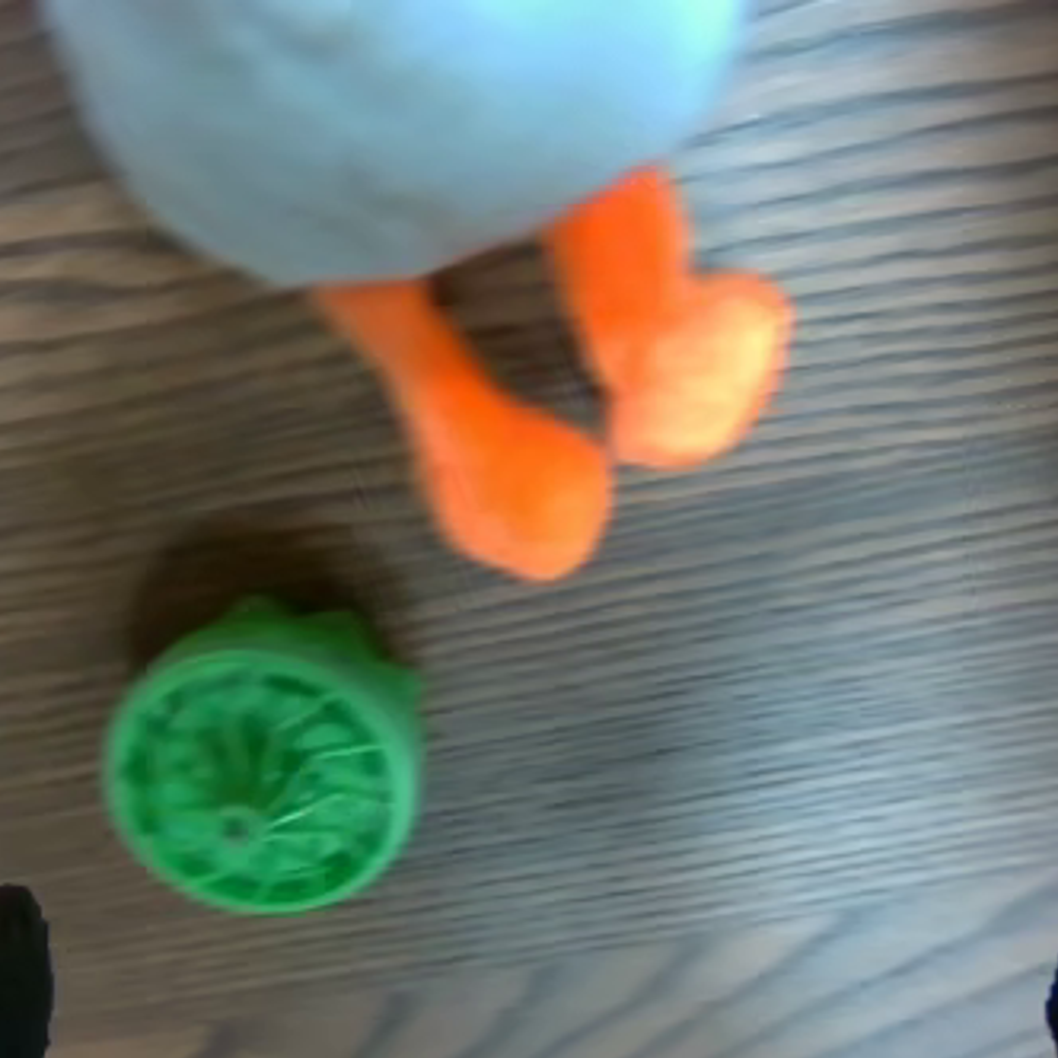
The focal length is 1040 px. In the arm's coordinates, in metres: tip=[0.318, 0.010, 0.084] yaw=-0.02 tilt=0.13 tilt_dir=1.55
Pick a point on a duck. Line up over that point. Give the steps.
Duck: at (352, 141)
Where the gripper would land: (555, 595)
Gap right in the image ≈ -0.019 m
Gap up in the image ≈ 0.070 m
Image right, in the arm's axes = (cos(yaw), sin(yaw)) = (cos(-0.02), sin(-0.02)) = (1.000, -0.020)
Image up, in the arm's axes = (-sin(yaw), cos(yaw)) = (0.020, 1.000)
Move = gap right × image right + gap up × image up = -0.019 × (1.000, -0.020) + 0.070 × (0.020, 1.000) = (-0.018, 0.070) m
New position = tip + move = (0.318, 0.010) + (-0.018, 0.070) = (0.300, 0.080) m
Length of the move = √((-0.018)² + 0.070²) = 0.072 m
Lined up to begin with (within 0.02 m)? 0.072 ≥ 0.02, so no
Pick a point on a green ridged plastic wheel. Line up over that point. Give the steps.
Green ridged plastic wheel: at (269, 718)
Where the gripper would land: (555, 595)
Gap right in the image ≈ -0.046 m
Gap up in the image ≈ -0.012 m
Image right, in the arm's axes = (cos(yaw), sin(yaw)) = (cos(-0.02), sin(-0.02)) = (1.000, -0.020)
Image up, in the arm's axes = (-sin(yaw), cos(yaw)) = (0.020, 1.000)
Move = gap right × image right + gap up × image up = -0.046 × (1.000, -0.020) + (-0.012) × (0.020, 1.000) = (-0.046, -0.011) m
New position = tip + move = (0.318, 0.010) + (-0.046, -0.011) = (0.272, -0.001) m
Length of the move = √((-0.046)² + (-0.011)²) = 0.047 m
Lined up to begin with (within 0.02 m)? 0.047 ≥ 0.02, so no
